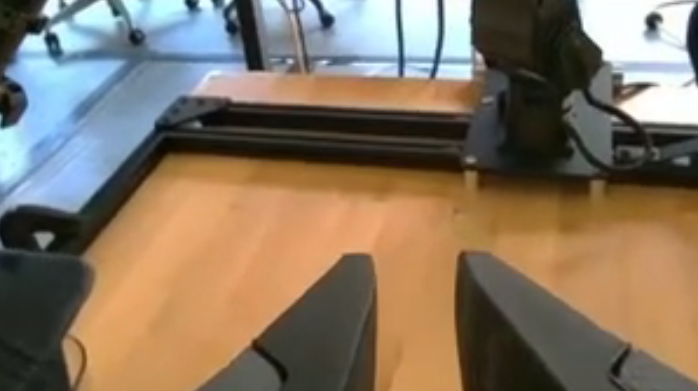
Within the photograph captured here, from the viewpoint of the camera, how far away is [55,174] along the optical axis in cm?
246.5

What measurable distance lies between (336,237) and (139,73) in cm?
256.4

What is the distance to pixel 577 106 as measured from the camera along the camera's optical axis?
686 millimetres

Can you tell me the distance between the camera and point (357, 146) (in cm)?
71.4

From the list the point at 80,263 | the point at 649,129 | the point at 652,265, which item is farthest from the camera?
the point at 649,129

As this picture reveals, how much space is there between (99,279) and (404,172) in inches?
11.01

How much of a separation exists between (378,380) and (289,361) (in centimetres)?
44.4

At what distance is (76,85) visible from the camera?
2.99m

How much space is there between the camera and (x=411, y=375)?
0.50 metres

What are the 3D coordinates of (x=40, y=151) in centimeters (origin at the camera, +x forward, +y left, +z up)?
(260.0, 105.9, 15.4)

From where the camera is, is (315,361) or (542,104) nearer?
(315,361)

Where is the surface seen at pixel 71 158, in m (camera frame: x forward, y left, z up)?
(2.536, 0.930, 0.127)

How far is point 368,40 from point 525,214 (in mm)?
2302

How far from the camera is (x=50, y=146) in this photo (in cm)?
262.5

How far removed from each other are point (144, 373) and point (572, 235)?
0.34m

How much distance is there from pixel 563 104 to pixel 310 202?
0.23 m

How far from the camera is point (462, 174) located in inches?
26.90

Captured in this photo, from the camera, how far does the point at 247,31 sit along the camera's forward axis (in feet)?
7.67

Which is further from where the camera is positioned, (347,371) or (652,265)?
(652,265)

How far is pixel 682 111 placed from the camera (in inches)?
27.21

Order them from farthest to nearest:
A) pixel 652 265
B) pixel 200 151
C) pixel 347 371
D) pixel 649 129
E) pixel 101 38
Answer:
pixel 101 38, pixel 200 151, pixel 649 129, pixel 652 265, pixel 347 371

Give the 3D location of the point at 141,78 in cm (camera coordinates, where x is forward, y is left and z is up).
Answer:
(295.9, 81.3, 46.1)

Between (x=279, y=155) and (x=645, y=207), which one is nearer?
(x=645, y=207)
